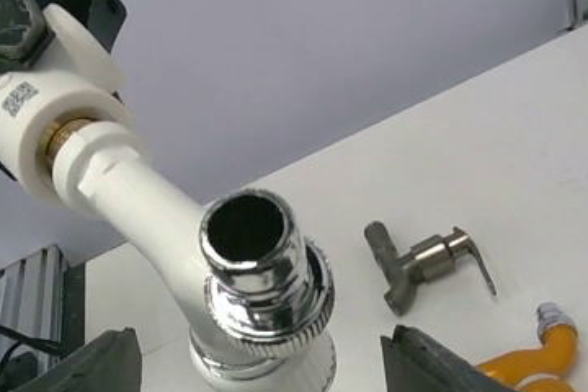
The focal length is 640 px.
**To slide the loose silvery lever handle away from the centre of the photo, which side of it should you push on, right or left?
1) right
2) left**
2

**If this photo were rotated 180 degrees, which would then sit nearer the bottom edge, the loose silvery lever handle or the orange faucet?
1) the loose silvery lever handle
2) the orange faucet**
1

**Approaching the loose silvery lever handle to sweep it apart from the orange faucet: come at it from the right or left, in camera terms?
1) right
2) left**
1

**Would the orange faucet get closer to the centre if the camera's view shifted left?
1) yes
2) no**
2

